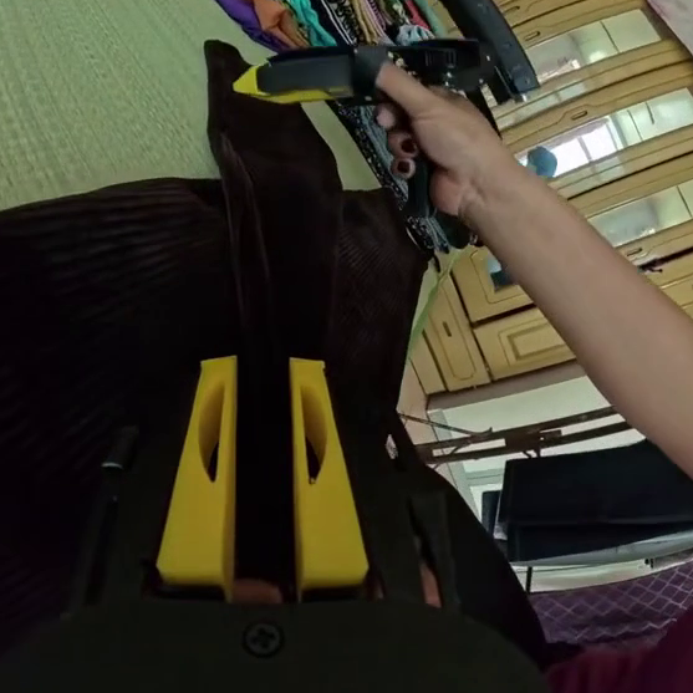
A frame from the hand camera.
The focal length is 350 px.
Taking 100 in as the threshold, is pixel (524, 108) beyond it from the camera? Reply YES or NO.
NO.
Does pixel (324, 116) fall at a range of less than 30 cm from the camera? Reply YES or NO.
NO.
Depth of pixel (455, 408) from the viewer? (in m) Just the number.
1.996
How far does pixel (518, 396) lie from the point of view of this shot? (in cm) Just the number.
183.0
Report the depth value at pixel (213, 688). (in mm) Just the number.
33
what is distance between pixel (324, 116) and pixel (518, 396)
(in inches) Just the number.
67.9
